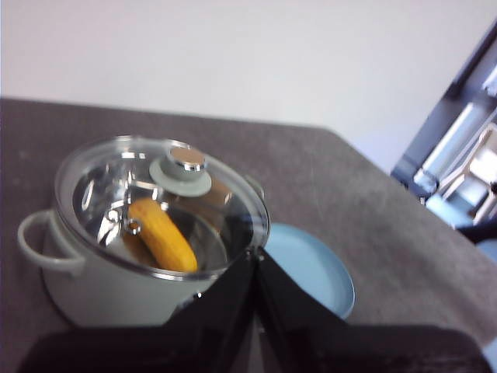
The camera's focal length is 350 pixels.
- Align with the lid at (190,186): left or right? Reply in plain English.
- For the lid at (190,186), it's left.
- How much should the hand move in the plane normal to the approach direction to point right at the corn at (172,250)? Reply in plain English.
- It's 9.7 centimeters left and 14.5 centimeters down.
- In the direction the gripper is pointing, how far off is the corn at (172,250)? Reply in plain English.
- 24.9 centimeters along the approach axis.
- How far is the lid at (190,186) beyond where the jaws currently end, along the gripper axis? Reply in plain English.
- 23.3 centimeters more.
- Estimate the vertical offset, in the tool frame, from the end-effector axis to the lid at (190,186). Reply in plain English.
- You'd move 5.8 centimeters down.
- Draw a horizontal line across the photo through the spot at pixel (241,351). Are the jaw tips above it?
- Yes.
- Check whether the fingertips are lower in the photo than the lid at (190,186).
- Yes.
